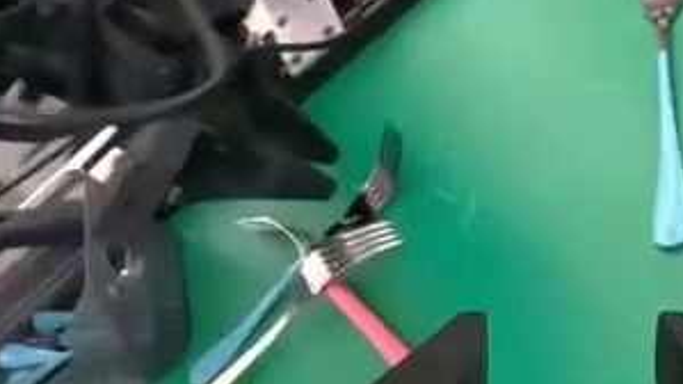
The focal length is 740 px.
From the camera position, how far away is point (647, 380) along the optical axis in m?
0.303

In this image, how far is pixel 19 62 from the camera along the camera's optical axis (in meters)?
0.317

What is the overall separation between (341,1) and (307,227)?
182 millimetres

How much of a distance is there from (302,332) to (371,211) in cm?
8.4

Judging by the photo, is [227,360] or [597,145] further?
[227,360]

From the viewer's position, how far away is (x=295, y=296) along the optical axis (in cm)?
47.1

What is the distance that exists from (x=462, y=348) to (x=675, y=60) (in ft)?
1.135

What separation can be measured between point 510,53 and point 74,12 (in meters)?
0.250

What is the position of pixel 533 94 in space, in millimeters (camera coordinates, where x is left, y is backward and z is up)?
(-115, -434, 59)

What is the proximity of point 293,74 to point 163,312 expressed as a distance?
7.51 inches

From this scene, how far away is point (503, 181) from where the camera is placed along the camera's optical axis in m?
0.415

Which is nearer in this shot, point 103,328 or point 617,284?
point 617,284

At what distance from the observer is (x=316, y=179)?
395 millimetres

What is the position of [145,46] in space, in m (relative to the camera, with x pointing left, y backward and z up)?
(0.084, -0.355, 0.064)

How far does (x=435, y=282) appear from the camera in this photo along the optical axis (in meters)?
0.412

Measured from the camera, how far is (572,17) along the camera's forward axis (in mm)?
445

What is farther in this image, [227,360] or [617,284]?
[227,360]

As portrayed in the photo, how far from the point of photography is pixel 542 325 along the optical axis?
35.3cm

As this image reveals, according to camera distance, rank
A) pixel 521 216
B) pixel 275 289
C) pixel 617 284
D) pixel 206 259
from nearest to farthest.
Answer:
1. pixel 617 284
2. pixel 521 216
3. pixel 275 289
4. pixel 206 259

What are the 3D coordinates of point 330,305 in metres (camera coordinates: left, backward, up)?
(0.005, -0.457, -0.069)

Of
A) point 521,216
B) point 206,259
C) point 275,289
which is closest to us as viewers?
point 521,216

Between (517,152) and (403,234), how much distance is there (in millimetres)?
85

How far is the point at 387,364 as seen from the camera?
1.330 ft
